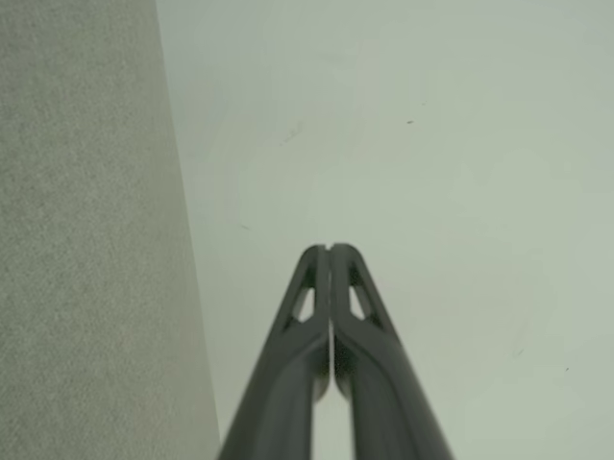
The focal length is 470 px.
Straight-line distance, the surface at [541, 302] to the surface at [3, 109]? Reply in plain English.
The distance is about 74.3 cm.
Tell me which of the surface at [350, 230] and the surface at [43, 423] sits nearer to the lens. Reply in plain English.
It looks like the surface at [43, 423] is nearer.
Which is closer to the camera if you compare the surface at [541, 302] and the surface at [189, 29]? Reply in plain English.
The surface at [189, 29].
what depth is the surface at [189, 459] at
Reply in plain English.
It's 38.6 cm away.
So how far away from us is the surface at [3, 109] in this picture? Reply in plain English.
It's 17.1 cm away.
Give me the range from the camera to the surface at [557, 290]. Reply in plain English.
I'd estimate 71.1 cm.
